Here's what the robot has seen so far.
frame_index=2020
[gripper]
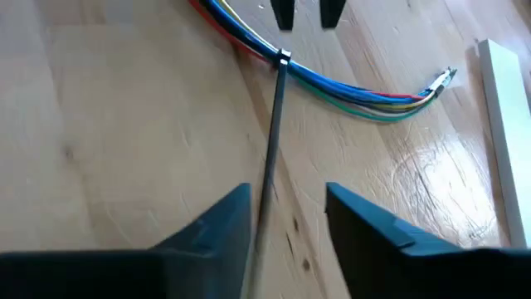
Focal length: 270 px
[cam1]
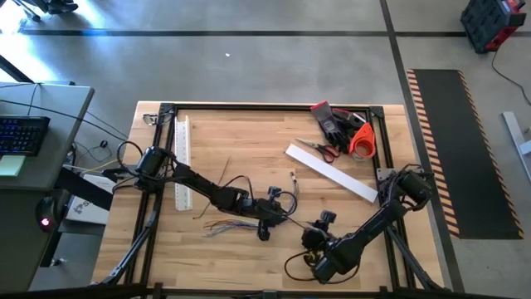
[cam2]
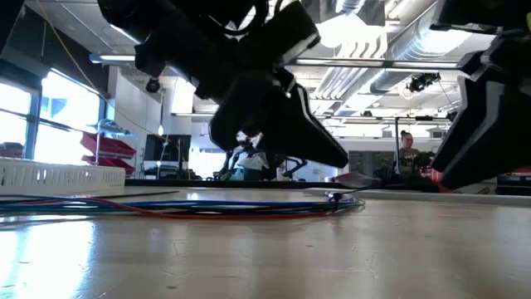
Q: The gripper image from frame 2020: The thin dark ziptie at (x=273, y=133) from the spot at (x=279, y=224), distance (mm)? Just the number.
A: 51
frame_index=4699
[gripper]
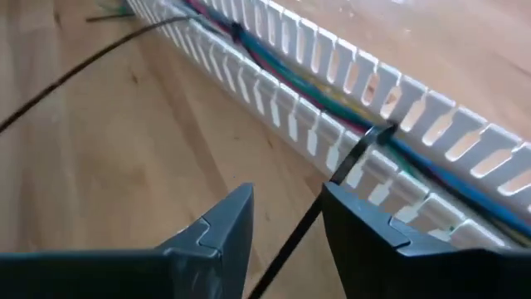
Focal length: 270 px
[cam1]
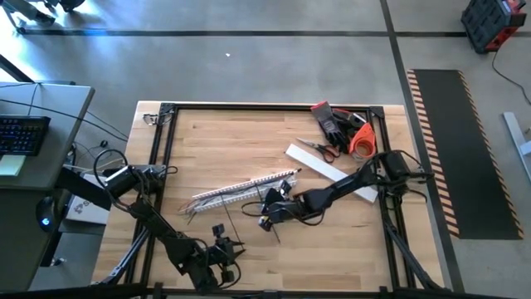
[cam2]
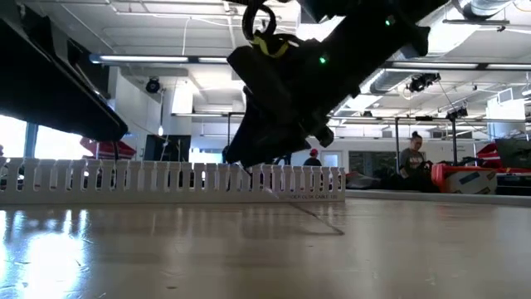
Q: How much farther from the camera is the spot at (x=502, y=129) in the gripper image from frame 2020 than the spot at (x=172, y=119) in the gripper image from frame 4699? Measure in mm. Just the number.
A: 51
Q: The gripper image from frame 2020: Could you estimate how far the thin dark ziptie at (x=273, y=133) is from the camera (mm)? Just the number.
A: 154
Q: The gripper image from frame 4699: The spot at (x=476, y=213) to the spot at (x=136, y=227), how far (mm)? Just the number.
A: 191
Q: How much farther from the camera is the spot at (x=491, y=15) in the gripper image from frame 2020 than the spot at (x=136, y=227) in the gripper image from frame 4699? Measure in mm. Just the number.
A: 162
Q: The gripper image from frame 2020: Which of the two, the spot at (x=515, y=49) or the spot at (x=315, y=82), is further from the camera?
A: spot at (x=515, y=49)
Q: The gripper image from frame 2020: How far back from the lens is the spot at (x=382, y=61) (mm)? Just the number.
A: 213
